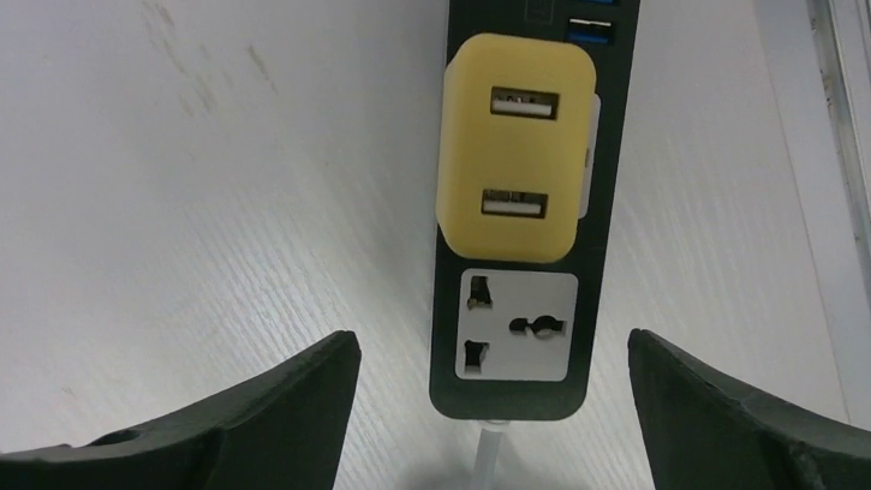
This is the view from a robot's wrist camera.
Looking at the image, the black power strip is positioned relative to the yellow plug in this vertical direction: up.
With respect to the black power strip, the fingertips show up on the left side of the frame.
